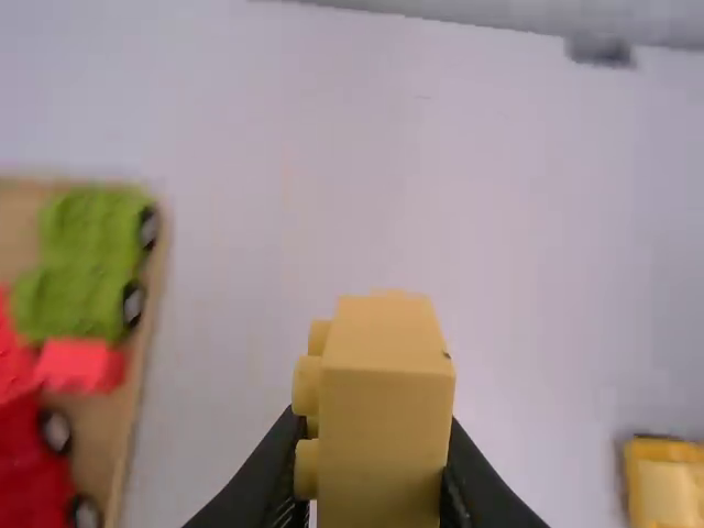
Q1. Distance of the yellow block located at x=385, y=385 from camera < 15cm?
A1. Yes

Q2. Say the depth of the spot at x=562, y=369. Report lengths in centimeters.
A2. It's 28.7cm away.

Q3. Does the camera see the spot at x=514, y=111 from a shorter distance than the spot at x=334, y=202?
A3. No

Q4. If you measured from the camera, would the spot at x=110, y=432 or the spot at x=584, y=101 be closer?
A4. It's the spot at x=110, y=432.

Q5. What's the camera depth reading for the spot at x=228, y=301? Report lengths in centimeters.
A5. That's 27.4cm.

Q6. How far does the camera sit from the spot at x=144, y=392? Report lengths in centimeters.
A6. The depth is 25.0cm.

